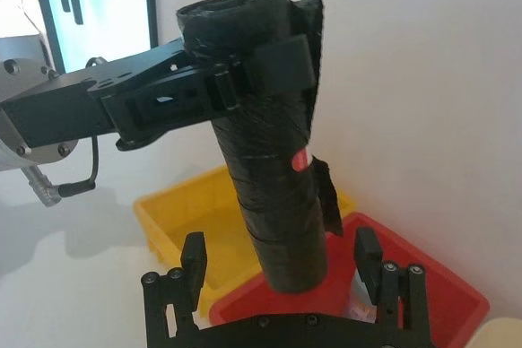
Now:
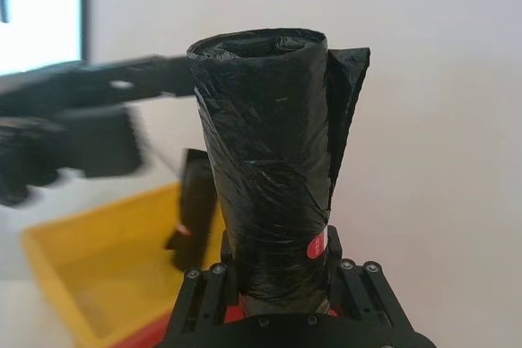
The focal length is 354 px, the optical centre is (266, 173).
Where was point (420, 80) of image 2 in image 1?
[513, 17]
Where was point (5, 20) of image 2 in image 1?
[81, 22]
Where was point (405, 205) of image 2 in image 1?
[499, 153]
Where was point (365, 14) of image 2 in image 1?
out of view
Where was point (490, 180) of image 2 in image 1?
out of view
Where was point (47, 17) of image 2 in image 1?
[117, 13]
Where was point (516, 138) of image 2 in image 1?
out of view
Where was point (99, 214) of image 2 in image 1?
[193, 185]
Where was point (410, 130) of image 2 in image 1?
[502, 73]
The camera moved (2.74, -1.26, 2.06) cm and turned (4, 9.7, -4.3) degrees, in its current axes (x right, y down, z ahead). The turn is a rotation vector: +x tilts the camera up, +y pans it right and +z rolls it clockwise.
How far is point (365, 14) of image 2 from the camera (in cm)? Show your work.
In image 1: out of view, so can't triangulate
Depth by eye: about 34.6 cm
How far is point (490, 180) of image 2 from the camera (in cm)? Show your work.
In image 1: out of view, so can't triangulate
Depth by eye: about 29.9 cm
